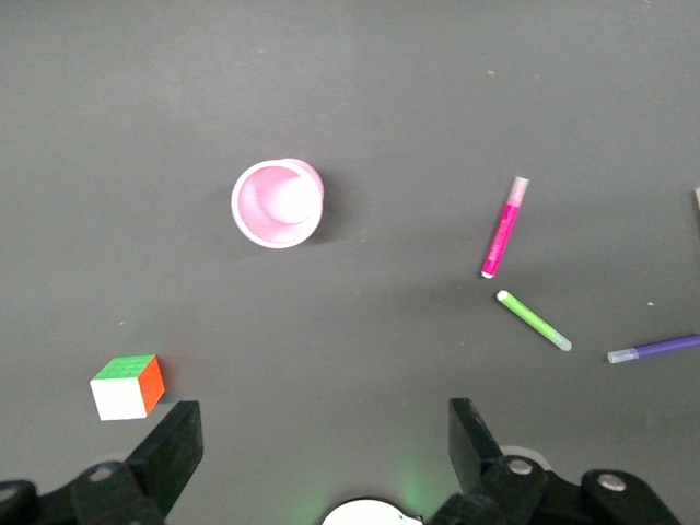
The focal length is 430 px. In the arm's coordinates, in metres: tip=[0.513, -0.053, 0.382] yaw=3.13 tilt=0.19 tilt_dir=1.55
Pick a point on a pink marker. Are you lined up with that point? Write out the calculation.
Pink marker: at (499, 243)
Going straight down, the gripper lands at: (345, 233)
Error right in the image ≈ 0.195 m
Error up in the image ≈ -0.017 m
Image right, in the arm's axes = (cos(yaw), sin(yaw)) = (cos(3.13), sin(3.13)) = (-1.000, 0.012)
Image up, in the arm's axes = (-sin(yaw), cos(yaw)) = (-0.012, -1.000)
Move = error right · image right + error up · image up = 0.195 · (-1.000, 0.012) + (-0.017) · (-0.012, -1.000) = (-0.195, 0.019) m
Target = tip + move = (0.513, -0.053) + (-0.195, 0.019) = (0.318, -0.034) m
Length of the move = √((-0.195)² + 0.019²) = 0.196 m
Lined up (within 0.02 m)? 0.196 ≥ 0.02, so no
